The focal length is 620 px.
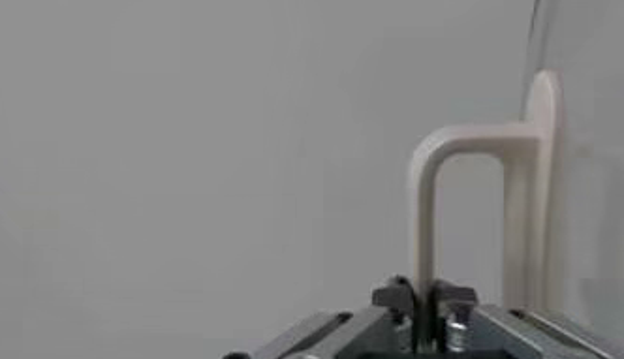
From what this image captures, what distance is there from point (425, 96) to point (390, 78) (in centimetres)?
3.4

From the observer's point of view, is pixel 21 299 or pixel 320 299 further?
pixel 21 299

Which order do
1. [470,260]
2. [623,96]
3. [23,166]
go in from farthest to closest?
[23,166], [470,260], [623,96]

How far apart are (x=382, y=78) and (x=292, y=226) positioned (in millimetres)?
152

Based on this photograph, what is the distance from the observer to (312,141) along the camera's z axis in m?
0.53

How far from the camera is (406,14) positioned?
1.641 ft

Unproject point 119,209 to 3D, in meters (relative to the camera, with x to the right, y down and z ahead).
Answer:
(-0.169, 0.026, 0.577)

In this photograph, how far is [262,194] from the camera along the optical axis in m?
0.55

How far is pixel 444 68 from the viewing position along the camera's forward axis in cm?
50.5

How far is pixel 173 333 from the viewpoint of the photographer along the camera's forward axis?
0.59 m

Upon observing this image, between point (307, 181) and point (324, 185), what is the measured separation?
1.5 cm

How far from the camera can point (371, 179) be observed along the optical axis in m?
0.53

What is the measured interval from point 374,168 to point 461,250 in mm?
105

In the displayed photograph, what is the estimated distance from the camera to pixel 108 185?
57.5cm

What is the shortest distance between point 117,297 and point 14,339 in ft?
0.36

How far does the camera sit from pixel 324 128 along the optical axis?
530mm

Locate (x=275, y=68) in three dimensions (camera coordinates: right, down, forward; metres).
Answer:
(-0.029, -0.094, 0.528)

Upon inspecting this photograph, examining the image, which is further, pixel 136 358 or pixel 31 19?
pixel 136 358

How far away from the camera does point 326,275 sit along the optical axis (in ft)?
1.83

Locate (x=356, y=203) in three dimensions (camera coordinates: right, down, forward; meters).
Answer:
(0.040, 0.021, 0.540)

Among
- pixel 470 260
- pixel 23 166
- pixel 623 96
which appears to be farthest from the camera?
pixel 23 166

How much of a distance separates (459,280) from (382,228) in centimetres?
8.3

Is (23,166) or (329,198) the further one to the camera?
(23,166)
